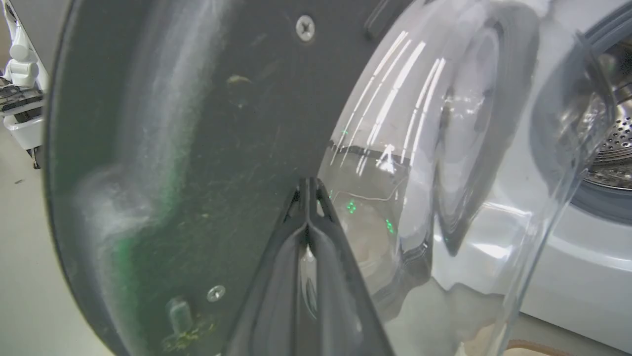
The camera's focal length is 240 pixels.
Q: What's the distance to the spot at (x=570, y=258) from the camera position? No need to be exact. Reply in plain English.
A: I'd estimate 399mm.
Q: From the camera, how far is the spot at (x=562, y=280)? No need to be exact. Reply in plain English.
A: Close to 426mm.
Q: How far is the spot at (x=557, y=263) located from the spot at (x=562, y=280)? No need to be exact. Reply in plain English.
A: Estimated: 45mm.
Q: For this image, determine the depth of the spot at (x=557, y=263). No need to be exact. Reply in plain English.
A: 416mm from the camera.
